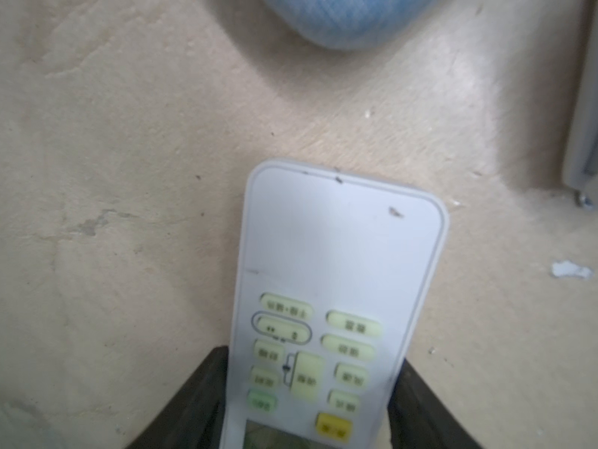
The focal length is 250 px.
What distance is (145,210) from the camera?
9.6cm

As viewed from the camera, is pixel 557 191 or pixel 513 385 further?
pixel 513 385

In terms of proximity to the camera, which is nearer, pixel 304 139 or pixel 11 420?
pixel 304 139

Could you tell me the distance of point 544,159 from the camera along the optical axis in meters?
0.07

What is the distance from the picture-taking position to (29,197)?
0.10 metres

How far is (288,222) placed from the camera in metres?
0.07

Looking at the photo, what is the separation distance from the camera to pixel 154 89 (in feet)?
0.27

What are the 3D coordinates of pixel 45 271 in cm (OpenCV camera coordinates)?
(-11.1, 1.9, 11.2)

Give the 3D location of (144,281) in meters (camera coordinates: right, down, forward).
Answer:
(-0.063, 0.022, 0.105)

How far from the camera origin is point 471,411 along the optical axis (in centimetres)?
9.8

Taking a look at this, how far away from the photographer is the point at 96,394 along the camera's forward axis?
13.0 cm

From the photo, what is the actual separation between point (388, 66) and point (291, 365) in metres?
0.09

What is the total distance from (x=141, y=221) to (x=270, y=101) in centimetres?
6.5

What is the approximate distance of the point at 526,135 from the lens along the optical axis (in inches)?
2.71

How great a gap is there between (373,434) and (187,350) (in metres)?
0.08

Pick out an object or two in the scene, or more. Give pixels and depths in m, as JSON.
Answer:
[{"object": "white remote control", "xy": [341, 249], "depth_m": 0.074}]

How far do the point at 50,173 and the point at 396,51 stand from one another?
0.424 ft

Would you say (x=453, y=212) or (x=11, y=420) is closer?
(x=453, y=212)
